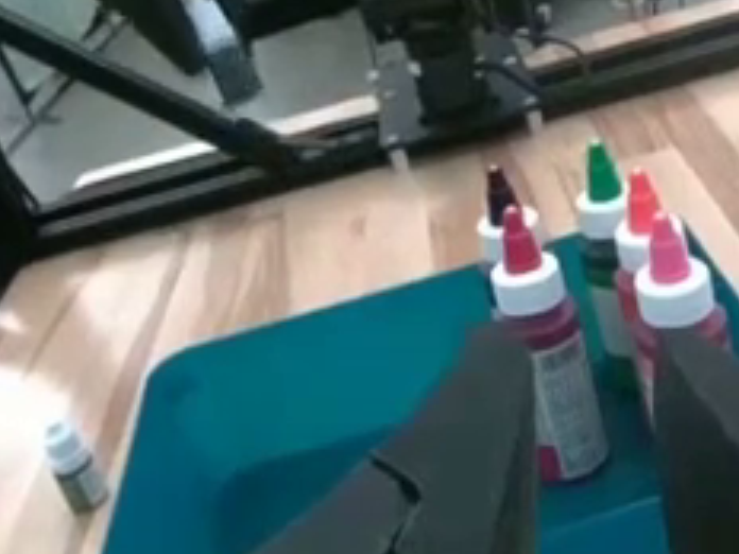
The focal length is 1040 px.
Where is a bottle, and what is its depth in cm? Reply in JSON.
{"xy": [536, 310], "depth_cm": 40.0}
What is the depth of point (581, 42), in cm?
91.0
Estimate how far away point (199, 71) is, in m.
0.40
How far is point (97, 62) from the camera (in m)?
0.77
